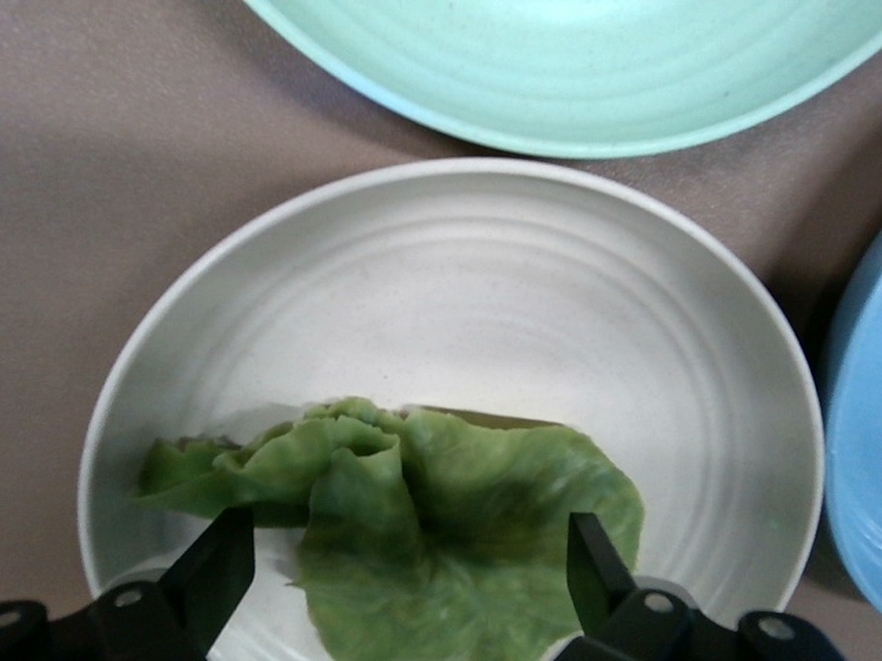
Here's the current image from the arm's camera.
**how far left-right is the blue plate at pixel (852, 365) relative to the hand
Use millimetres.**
It's 118 millimetres right.

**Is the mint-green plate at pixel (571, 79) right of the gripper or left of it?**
From what I can see, right.

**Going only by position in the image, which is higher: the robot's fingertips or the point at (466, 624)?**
The robot's fingertips are higher in the image.

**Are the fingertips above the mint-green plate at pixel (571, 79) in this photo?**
No.

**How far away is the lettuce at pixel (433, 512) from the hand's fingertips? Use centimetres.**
approx 2.1 centimetres

